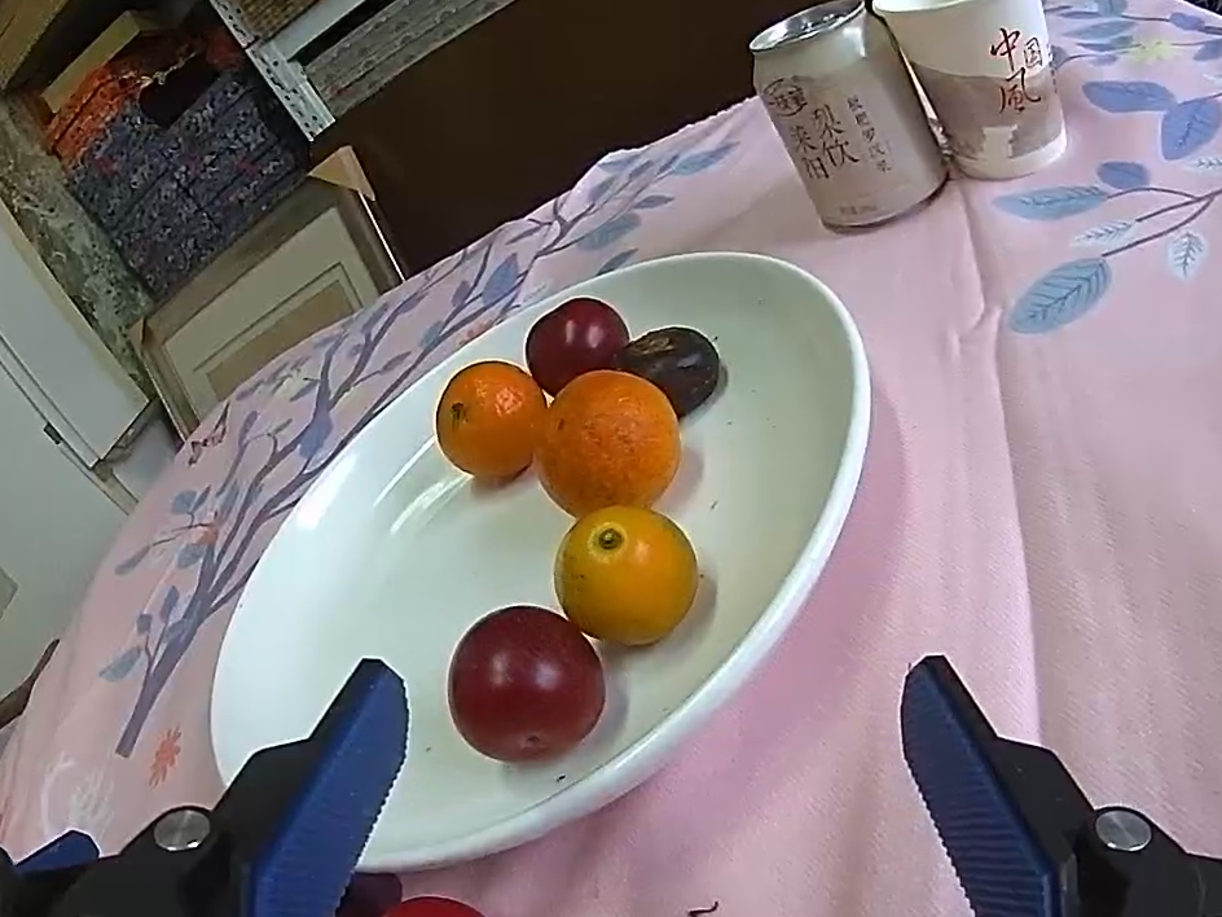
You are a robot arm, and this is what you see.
For the dark fruit located at [526, 674], the width is 1.5 inches.
Between the white plate located at [396, 551] and the drink can located at [835, 88], the distance is 10.2 inches.
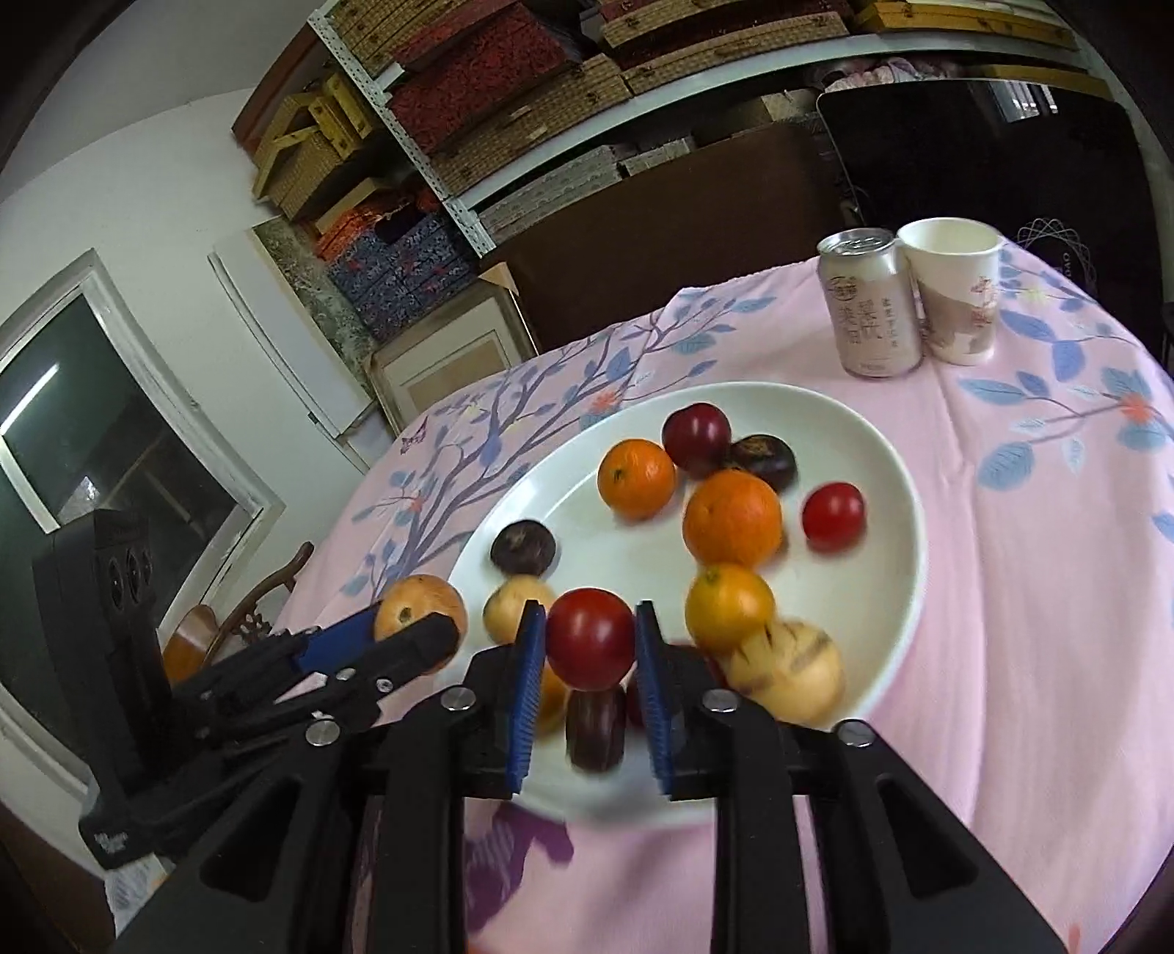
For the orange located at [637, 475], the width is 1.7 inches.
Between the plate located at [866, 594] and the orange located at [637, 475], the distance is 5.2 inches.
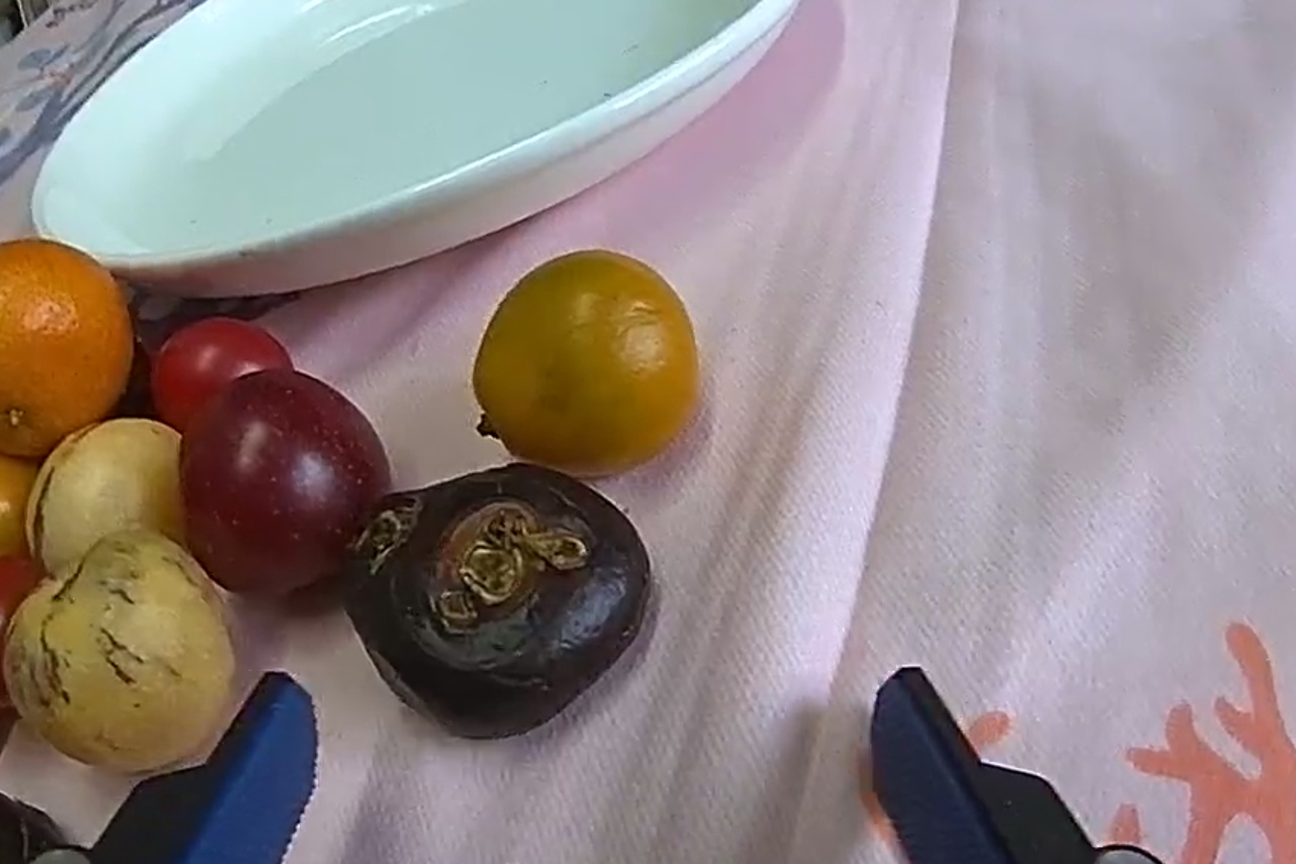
Between the plate located at [443, 67] and the dark fruit located at [495, 589], the distance is 8.2 inches.
